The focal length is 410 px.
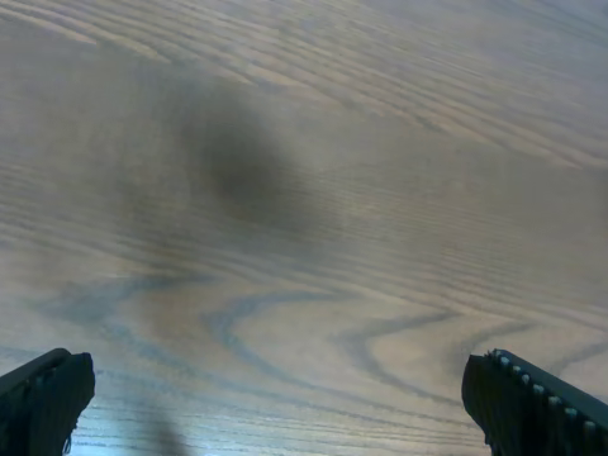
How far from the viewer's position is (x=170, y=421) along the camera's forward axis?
0.28 metres

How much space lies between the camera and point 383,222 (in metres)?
0.38

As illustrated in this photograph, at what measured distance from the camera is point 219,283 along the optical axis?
1.037 feet

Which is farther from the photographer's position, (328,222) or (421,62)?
(421,62)

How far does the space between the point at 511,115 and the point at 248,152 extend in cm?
30.1

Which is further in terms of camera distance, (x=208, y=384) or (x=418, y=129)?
(x=418, y=129)

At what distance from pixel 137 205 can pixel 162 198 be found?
20 millimetres

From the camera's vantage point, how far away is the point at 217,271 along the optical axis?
0.32m

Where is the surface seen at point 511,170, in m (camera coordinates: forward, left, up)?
(0.439, -0.215, 0.060)

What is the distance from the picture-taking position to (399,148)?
40.4cm

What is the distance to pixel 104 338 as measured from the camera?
281mm

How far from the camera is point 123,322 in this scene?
288 mm

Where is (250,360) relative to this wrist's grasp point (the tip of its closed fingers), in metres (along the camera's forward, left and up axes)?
(0.212, 0.035, -0.066)

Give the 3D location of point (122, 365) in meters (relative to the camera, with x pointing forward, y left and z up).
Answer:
(0.280, 0.127, -0.096)

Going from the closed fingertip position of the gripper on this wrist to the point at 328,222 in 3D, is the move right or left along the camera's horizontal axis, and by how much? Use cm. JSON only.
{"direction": "right", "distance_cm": 2.7}

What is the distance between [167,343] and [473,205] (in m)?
0.31

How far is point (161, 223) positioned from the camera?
0.32 metres

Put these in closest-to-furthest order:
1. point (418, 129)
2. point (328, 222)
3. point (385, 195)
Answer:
point (328, 222) → point (385, 195) → point (418, 129)

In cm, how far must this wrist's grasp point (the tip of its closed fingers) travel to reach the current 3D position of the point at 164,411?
22.7

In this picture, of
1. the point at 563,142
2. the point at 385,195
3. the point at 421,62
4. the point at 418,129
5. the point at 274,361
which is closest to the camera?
the point at 274,361

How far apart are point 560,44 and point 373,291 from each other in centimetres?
41.8

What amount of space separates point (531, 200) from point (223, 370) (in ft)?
1.15

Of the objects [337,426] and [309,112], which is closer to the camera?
[337,426]

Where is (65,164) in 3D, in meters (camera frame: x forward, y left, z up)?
(0.305, 0.184, 0.049)

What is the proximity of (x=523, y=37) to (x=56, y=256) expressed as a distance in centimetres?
55.4

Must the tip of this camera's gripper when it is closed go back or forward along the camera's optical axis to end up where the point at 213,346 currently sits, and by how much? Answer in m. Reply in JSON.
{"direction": "forward", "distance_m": 0.207}

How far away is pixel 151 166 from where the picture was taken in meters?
0.33
